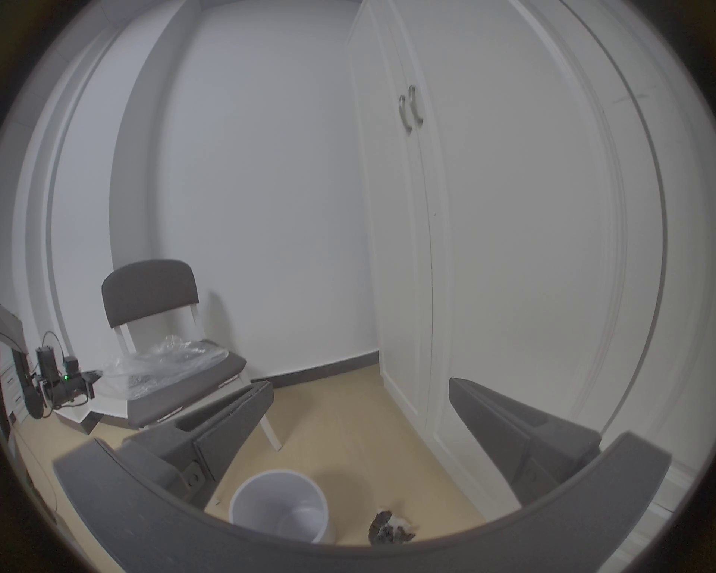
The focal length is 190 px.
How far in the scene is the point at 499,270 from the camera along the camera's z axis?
0.26m

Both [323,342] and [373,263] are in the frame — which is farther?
[323,342]

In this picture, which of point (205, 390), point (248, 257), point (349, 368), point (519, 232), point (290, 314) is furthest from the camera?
point (349, 368)

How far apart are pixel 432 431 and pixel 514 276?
1.801 ft

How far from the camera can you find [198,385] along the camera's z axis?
38.9 cm

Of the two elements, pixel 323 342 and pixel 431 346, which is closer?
pixel 431 346

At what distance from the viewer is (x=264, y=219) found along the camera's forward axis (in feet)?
2.70

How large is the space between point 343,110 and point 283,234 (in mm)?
755

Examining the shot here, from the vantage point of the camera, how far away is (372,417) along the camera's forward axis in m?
0.76

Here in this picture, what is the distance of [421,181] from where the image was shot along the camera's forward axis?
0.40 meters

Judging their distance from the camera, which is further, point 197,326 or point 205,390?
point 197,326

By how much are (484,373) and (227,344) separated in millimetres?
1073

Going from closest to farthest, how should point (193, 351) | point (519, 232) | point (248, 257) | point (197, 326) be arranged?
1. point (519, 232)
2. point (193, 351)
3. point (197, 326)
4. point (248, 257)

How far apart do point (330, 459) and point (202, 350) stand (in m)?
0.59

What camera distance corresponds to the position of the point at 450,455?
415 mm

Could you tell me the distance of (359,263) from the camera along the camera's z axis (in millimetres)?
1005

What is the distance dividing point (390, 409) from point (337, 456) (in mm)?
320

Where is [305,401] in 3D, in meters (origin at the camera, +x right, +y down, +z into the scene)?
(-0.266, 0.585, 0.888)

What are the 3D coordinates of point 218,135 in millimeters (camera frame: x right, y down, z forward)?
(-687, -751, 660)

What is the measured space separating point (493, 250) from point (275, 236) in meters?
0.86

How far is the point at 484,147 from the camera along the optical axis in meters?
0.23

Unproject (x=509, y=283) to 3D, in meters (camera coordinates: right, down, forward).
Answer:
(0.232, -0.006, 0.248)

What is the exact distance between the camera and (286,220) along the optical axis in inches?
33.67
